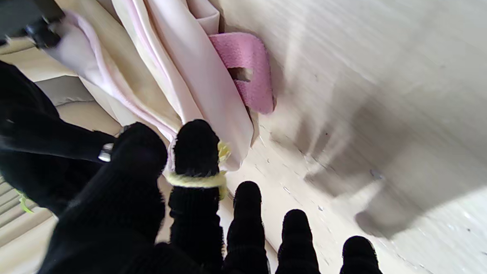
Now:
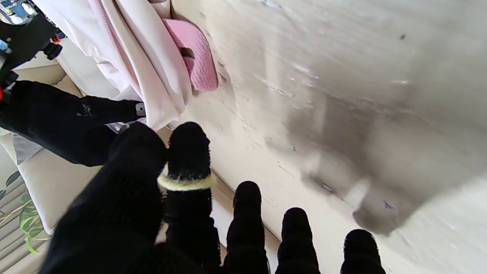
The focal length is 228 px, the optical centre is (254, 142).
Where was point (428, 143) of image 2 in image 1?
[338, 182]
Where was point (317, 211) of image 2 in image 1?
[280, 202]
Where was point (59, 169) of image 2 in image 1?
hidden
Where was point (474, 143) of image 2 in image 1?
[354, 189]
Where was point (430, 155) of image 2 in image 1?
[339, 188]
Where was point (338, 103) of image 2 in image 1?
[297, 147]
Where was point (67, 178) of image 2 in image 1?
hidden
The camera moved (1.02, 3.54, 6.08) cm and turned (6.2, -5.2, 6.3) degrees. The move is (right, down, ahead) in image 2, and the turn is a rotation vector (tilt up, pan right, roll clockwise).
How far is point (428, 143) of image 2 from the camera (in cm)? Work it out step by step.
Match in image 1: (338, 182)
Lens distortion: small
Corrected for the turn = (338, 182) rotated by (-6.2, 5.2, -6.3) degrees = (370, 199)
Parallax in x = 370 - 428 = -58 px
Pixels from centre = 370 - 254 = 116 px
Depth = (focal length · move right - pixels from centre · move ahead) / parallax = (228 · 1.02 - 116 · 6.08) / (-58) = (232.56 - 705.28) / (-58) = -472.72 / (-58) = 8.2 cm
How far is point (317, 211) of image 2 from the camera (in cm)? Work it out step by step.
Match in image 1: (280, 202)
Lens distortion: small
Corrected for the turn = (280, 202) rotated by (-6.2, 5.2, -6.3) degrees = (311, 226)
Parallax in y = 226 - 211 = 15 px
Pixels from centre = 226 - 142 = 84 px
Depth = (focal length · move down - pixels from centre · move ahead) / parallax = (228 · 3.54 - 84 · 6.08) / 15 = (807.12 - 510.72) / 15 = 296.4 / 15 = 19.8 cm
